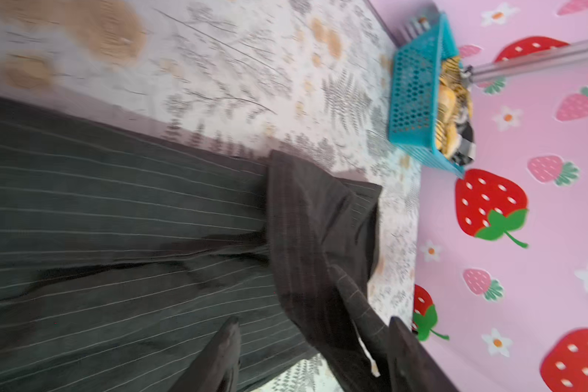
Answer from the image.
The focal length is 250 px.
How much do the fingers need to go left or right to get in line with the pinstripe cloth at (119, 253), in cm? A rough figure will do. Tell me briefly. 14 centimeters to the left, approximately.
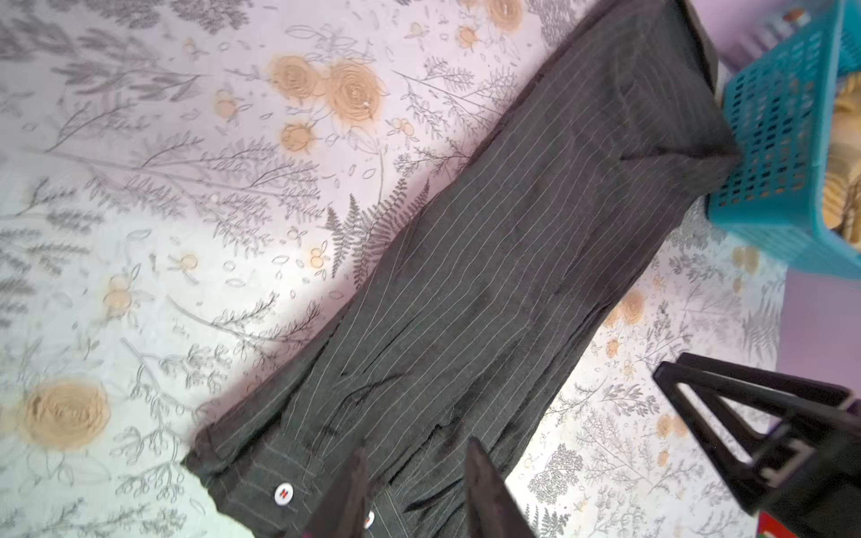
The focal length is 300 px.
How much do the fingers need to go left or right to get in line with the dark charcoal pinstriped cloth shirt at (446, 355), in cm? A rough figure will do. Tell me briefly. 3 centimeters to the right, approximately.
